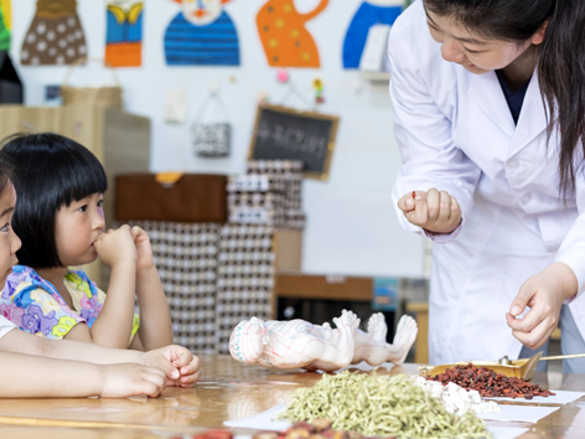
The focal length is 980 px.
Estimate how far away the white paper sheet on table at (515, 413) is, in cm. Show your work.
Edges: (480, 416), (560, 407)
Physical size ≈ 10.5 cm
Apparent size = sqrt((560 - 480)^2 + (416 - 407)^2) = 81 px
Distance from the camera = focal length * physical size / apparent size = 980 * 10.5 / 81 = 127.0 cm
